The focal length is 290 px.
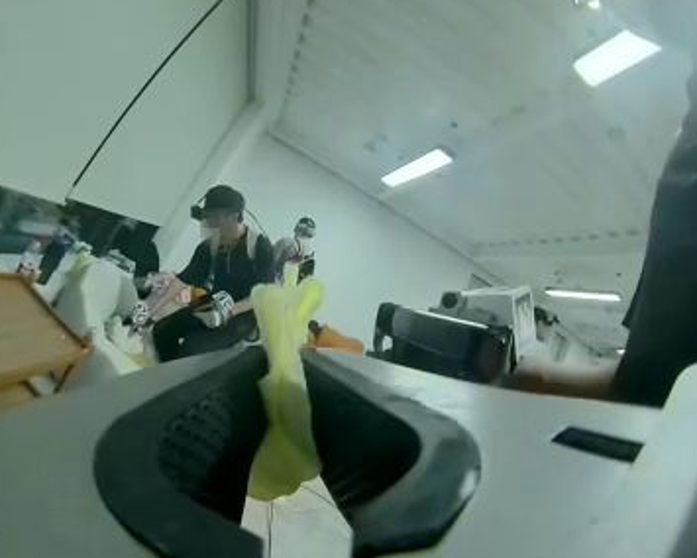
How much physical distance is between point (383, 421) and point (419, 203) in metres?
4.69

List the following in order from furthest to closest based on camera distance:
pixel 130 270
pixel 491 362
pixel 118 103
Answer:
pixel 130 270, pixel 118 103, pixel 491 362

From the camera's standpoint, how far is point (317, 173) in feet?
13.70

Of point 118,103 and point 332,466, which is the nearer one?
point 332,466

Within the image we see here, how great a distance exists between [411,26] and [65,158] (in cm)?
231.3

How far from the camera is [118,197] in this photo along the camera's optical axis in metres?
1.46

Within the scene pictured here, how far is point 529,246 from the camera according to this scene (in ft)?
13.74

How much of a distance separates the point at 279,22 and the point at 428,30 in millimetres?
1126

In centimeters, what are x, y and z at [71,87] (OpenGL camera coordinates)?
(-99.4, 66.3, -62.6)

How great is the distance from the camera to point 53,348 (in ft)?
1.37

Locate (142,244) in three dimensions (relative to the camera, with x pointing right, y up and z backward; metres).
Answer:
(-1.768, 0.231, -2.167)

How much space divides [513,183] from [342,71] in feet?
6.97

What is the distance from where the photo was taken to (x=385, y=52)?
1.99 m

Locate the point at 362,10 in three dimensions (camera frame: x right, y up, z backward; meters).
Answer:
(0.210, 1.917, -1.646)

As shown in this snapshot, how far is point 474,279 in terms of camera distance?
17.458 feet

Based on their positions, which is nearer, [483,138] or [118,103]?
[118,103]

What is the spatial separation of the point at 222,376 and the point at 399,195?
4.67 m

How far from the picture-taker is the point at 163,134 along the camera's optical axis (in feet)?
5.09

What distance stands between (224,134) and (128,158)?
1770 millimetres

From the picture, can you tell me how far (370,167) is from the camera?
13.232ft

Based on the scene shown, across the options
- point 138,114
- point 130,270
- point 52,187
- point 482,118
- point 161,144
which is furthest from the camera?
point 482,118

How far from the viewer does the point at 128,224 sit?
218.0cm

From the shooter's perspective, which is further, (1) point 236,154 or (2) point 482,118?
(1) point 236,154
